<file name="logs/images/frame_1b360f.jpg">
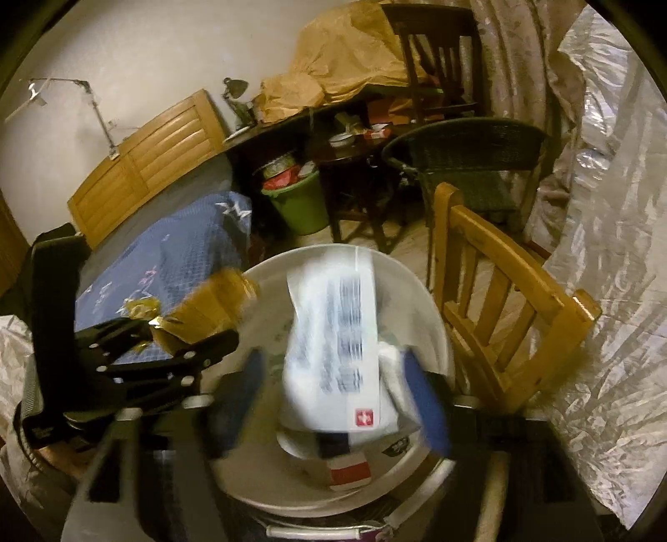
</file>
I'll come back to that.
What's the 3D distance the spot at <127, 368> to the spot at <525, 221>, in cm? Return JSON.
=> {"result_cm": 117.3}
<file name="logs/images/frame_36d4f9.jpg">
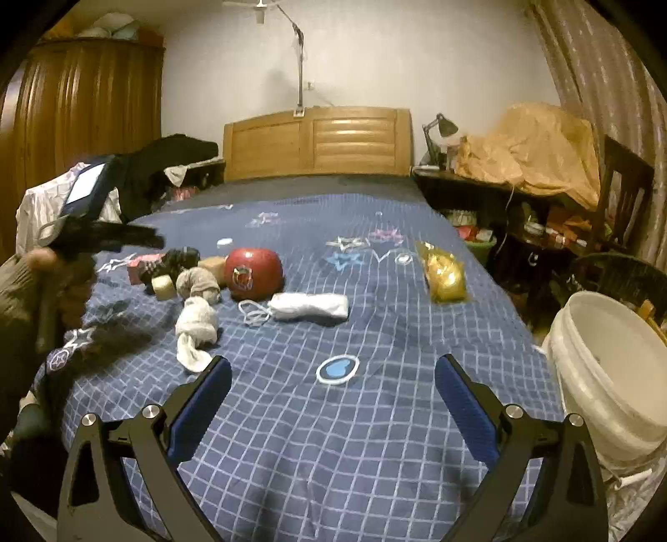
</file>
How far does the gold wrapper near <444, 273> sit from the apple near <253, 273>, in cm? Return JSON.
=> {"result_cm": 23.3}
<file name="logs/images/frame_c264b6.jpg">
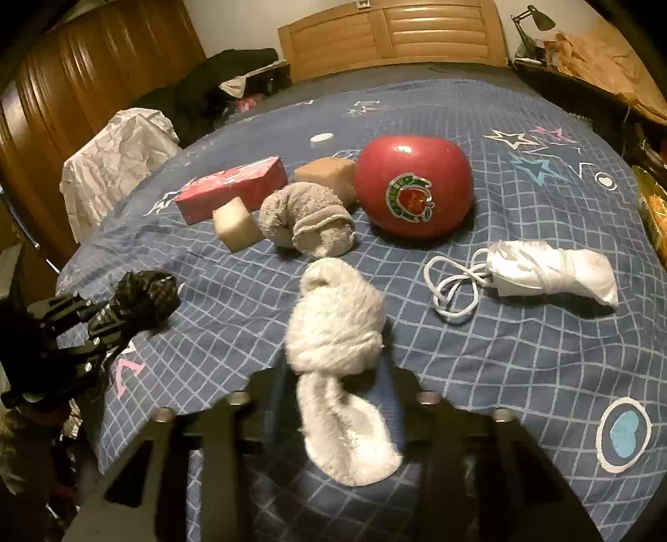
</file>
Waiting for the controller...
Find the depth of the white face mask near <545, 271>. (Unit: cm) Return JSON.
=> {"result_cm": 9.5}
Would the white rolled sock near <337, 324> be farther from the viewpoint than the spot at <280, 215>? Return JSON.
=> {"result": false}
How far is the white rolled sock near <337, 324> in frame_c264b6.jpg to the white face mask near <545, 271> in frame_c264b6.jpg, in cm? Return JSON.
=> {"result_cm": 10.6}
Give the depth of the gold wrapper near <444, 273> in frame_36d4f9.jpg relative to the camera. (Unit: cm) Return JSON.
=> {"result_cm": 28.9}
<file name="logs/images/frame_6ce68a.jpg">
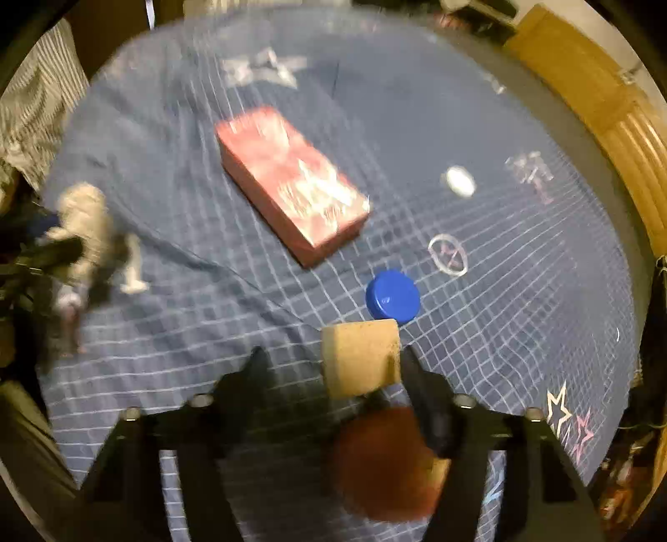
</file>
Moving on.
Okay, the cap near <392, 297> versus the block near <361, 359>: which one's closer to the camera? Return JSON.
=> {"result": "block"}
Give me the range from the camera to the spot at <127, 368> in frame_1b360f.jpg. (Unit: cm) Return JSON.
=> {"result_cm": 11.0}
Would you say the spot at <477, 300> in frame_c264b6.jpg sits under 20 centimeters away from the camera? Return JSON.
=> {"result": true}
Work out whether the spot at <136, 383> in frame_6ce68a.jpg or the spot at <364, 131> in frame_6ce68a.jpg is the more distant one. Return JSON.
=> {"result": "spot at <364, 131> in frame_6ce68a.jpg"}
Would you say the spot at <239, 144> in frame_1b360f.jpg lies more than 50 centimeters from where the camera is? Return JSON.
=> {"result": true}
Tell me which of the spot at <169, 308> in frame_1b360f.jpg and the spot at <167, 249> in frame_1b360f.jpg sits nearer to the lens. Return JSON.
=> {"result": "spot at <169, 308> in frame_1b360f.jpg"}
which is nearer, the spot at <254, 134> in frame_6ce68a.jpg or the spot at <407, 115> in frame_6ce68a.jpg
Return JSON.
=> {"result": "spot at <254, 134> in frame_6ce68a.jpg"}
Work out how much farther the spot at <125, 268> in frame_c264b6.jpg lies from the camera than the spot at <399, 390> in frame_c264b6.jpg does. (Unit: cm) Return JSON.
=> {"result_cm": 19.6}
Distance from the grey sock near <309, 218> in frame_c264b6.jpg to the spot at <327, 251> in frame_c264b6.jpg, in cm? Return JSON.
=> {"result_cm": 2.4}
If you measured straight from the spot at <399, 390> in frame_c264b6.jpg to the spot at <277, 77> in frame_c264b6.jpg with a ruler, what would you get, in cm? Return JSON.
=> {"result_cm": 204.4}
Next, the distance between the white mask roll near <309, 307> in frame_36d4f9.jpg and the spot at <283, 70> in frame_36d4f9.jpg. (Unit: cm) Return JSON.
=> {"result_cm": 218.4}
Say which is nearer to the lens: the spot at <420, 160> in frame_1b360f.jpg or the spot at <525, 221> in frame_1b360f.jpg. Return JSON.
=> {"result": "spot at <420, 160> in frame_1b360f.jpg"}
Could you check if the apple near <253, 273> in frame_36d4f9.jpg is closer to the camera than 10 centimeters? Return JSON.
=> {"result": false}
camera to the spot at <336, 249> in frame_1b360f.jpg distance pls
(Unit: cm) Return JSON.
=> {"result_cm": 26.5}
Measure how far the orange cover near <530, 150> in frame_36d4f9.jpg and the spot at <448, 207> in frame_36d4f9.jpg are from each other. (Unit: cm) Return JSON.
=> {"result_cm": 69.4}
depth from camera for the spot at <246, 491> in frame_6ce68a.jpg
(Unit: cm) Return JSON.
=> {"result_cm": 13.9}
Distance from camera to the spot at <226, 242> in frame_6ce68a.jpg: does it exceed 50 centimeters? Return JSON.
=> {"result": false}
